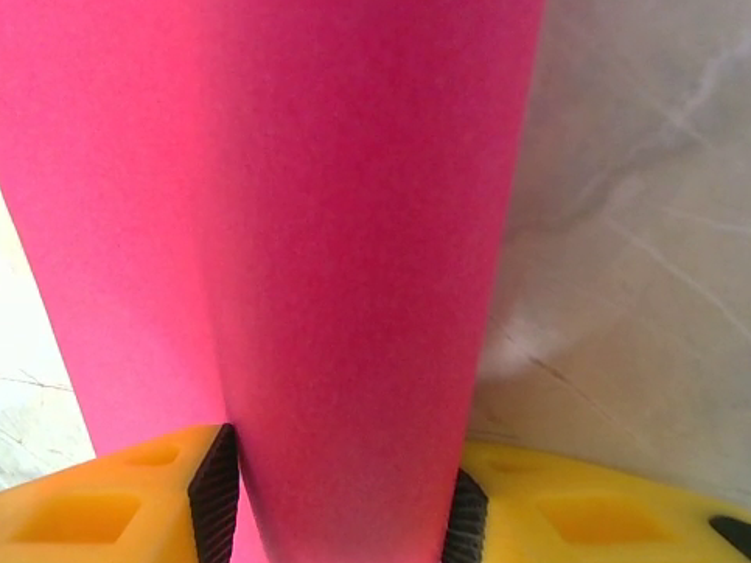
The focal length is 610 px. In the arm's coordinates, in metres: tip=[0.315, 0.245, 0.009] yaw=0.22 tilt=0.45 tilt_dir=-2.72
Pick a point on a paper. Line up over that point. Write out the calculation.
Paper: at (261, 129)
Spot straight below the gripper: (339, 454)
Error right in the image: about -0.002 m
Error up in the image: about 0.057 m
Image right, in the arm's axes = (cos(yaw), sin(yaw)) = (cos(0.22), sin(0.22)) = (0.976, 0.218)
Image up, in the arm's axes = (-sin(yaw), cos(yaw)) = (-0.218, 0.976)
Move = error right * image right + error up * image up = -0.002 * (0.976, 0.218) + 0.057 * (-0.218, 0.976) = (-0.014, 0.055) m
Target = tip + move = (0.315, 0.245) + (-0.014, 0.055) = (0.301, 0.300) m
Length of the move = sqrt((-0.014)^2 + 0.055^2) = 0.057 m
Lined up already (within 0.02 m)? 0.057 >= 0.02, so no
